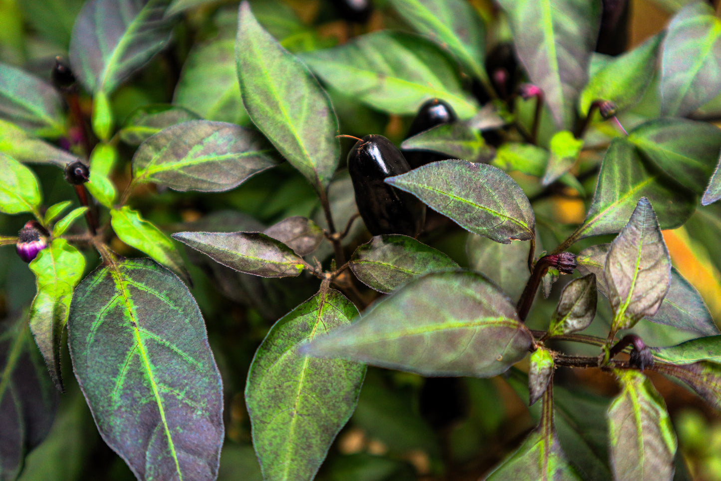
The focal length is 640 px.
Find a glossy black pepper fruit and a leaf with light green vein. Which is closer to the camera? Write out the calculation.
Glossy black pepper fruit: pixel (380, 194), depth ≈ 14.8 cm
Leaf with light green vein: pixel (435, 328), depth ≈ 11.7 cm
Depths: 11.7 < 14.8
Answer: leaf with light green vein
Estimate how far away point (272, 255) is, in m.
0.149
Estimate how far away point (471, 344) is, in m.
0.122
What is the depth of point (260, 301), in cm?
18.9
